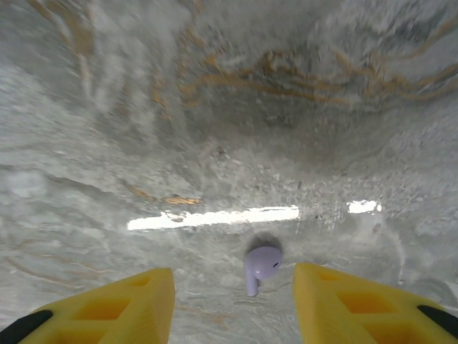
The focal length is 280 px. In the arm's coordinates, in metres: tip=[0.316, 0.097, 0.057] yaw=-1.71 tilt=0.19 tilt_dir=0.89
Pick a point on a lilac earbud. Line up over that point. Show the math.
Lilac earbud: pixel (262, 261)
Spot straight below the gripper: (247, 217)
Error right in the image ≈ 0.009 m
Error up in the image ≈ -0.019 m
Image right, in the arm's axes = (cos(yaw), sin(yaw)) = (cos(-1.71), sin(-1.71)) = (-0.139, -0.990)
Image up, in the arm's axes = (-sin(yaw), cos(yaw)) = (0.990, -0.139)
Move = error right · image right + error up · image up = 0.009 · (-0.139, -0.990) + (-0.019) · (0.990, -0.139) = (-0.020, -0.006) m
Target = tip + move = (0.316, 0.097) + (-0.020, -0.006) = (0.296, 0.091) m
Length of the move = √((-0.020)² + (-0.006)²) = 0.021 m
Already lined up (within 0.02 m)? 0.021 ≥ 0.02, so no
